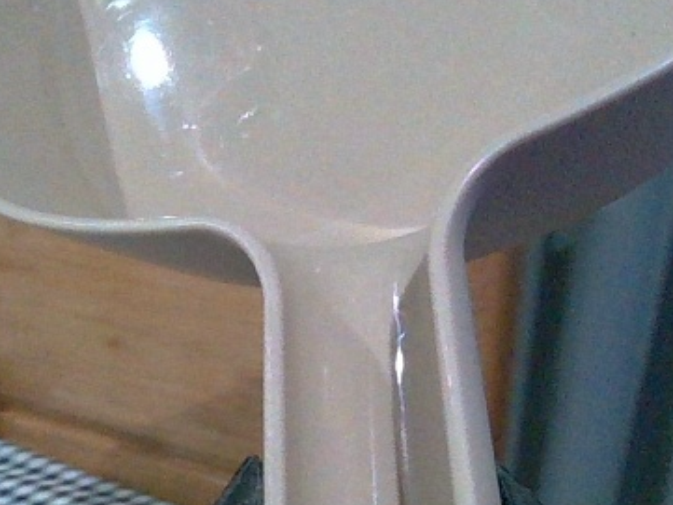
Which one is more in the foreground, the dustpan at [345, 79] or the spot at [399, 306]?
the spot at [399, 306]
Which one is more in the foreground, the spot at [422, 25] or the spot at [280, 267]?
the spot at [280, 267]
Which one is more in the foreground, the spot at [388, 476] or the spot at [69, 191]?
the spot at [388, 476]
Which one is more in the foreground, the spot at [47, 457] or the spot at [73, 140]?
the spot at [73, 140]
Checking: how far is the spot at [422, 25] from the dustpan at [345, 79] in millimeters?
24 millimeters
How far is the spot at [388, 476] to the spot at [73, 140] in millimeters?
166 millimeters
